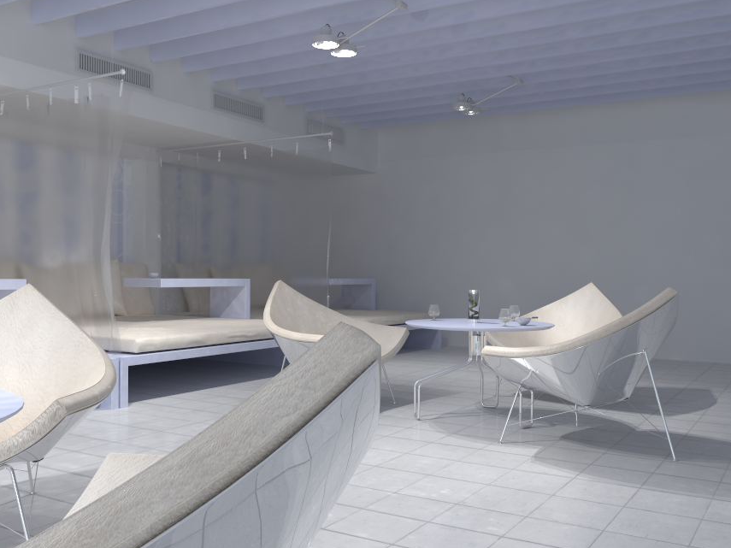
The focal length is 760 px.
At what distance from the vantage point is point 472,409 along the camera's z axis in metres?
4.51

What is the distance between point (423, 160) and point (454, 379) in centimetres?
360

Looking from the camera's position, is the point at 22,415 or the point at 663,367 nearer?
the point at 22,415

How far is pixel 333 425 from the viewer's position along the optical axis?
2.31 feet

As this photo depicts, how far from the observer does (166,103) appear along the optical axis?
6.10 meters

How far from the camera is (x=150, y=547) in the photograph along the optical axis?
1.91ft

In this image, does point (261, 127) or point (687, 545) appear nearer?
point (687, 545)

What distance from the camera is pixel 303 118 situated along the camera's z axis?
25.4ft

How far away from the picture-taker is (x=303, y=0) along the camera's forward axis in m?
4.77

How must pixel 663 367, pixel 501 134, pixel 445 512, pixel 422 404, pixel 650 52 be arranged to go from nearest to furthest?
pixel 445 512 → pixel 422 404 → pixel 650 52 → pixel 663 367 → pixel 501 134

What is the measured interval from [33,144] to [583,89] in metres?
4.74

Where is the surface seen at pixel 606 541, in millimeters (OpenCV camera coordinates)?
(730, 811, 2299)

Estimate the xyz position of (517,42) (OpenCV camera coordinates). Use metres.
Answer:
(1.10, -1.67, 5.52)

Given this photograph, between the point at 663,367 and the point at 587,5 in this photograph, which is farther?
the point at 663,367

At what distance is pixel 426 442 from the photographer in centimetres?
362

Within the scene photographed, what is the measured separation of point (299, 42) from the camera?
18.5ft

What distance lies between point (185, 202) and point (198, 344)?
253 centimetres

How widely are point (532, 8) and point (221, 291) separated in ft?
11.7

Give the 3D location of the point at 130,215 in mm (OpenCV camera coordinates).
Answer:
(-2281, -572, 7327)

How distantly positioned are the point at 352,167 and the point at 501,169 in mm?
1659

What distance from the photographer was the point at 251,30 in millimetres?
5432

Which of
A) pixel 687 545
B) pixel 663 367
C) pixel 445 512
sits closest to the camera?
pixel 687 545

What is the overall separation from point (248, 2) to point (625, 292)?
4674mm
